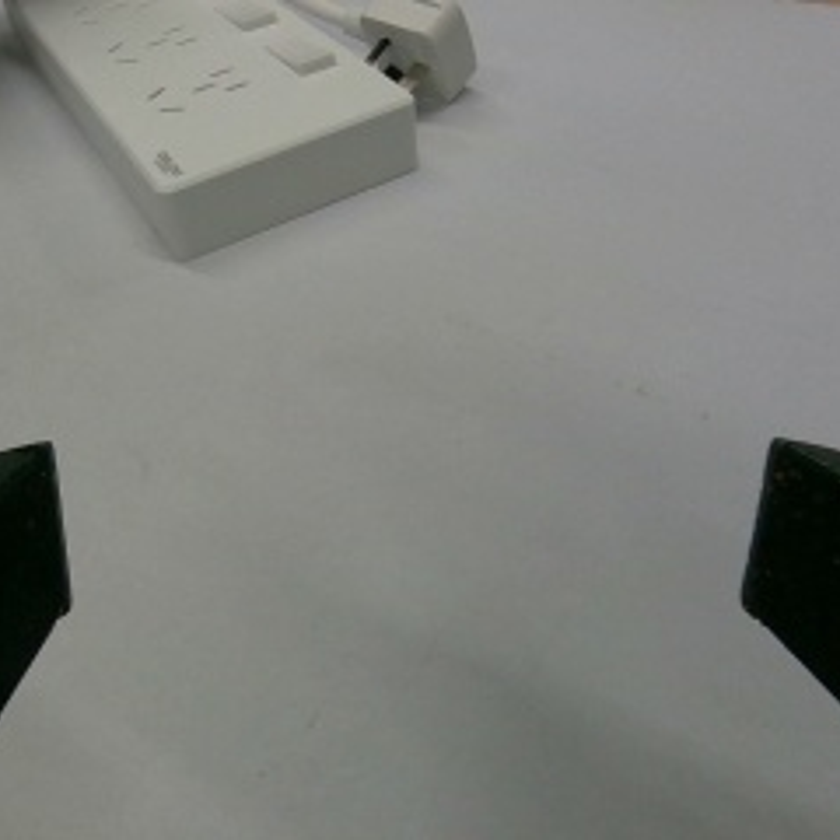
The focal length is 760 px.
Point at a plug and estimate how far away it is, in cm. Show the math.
Location: (418, 36)
Edge pixels: (372, 50), (474, 50)
Span in pixels = 474 - 372 = 102 px
True span ≈ 3.5 cm
Distance = focal length * true span / span in pixels = 760 * 3.5 / 102 = 26.1 cm
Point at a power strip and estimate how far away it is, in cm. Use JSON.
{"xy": [243, 124], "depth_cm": 22.9}
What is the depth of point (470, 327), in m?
0.20
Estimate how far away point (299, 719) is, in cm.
13.7
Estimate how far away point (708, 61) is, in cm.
27.8
